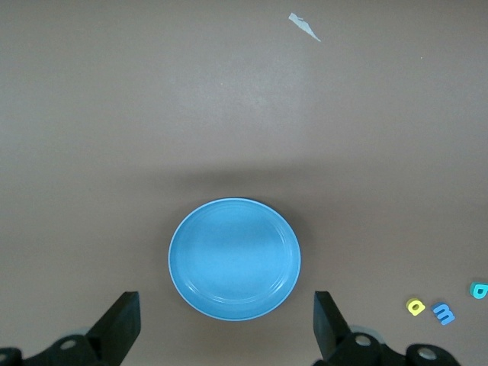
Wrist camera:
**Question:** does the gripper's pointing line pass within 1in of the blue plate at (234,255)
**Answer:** Nope

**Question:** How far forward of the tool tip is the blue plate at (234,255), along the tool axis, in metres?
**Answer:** 0.289m

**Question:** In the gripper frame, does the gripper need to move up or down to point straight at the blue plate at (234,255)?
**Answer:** Down

